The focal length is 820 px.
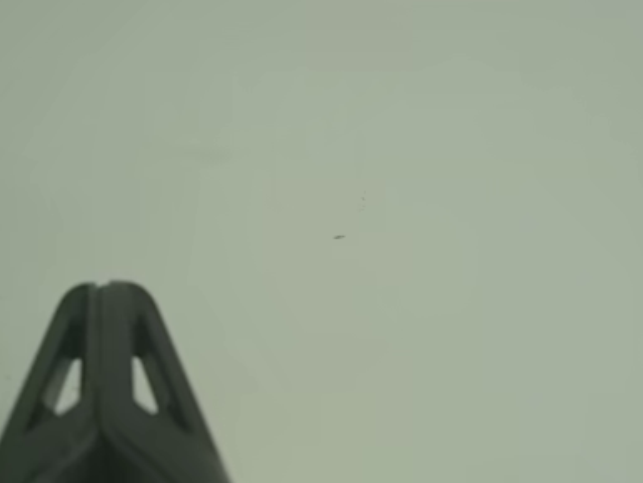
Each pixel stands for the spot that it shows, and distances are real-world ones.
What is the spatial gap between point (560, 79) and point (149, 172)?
307 mm

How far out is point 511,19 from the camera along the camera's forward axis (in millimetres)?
624

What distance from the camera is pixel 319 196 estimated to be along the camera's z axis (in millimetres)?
682

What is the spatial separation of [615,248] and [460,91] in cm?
17.4

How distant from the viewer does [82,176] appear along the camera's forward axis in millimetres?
647

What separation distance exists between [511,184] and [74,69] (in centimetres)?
34.4

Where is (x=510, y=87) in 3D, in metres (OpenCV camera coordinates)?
(0.132, -0.111, 0.645)

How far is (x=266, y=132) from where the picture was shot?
0.661 meters

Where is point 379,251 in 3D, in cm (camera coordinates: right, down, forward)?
(4.5, 0.8, 69.1)

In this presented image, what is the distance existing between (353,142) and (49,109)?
24.1cm

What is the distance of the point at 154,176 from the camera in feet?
2.167

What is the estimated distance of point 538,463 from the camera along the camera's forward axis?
2.637 feet

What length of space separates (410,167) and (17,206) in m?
0.318

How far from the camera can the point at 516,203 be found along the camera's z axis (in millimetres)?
679

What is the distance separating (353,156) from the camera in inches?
26.48

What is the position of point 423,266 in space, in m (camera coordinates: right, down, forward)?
(0.079, 0.021, 0.696)

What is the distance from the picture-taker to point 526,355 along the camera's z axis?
74.3 centimetres
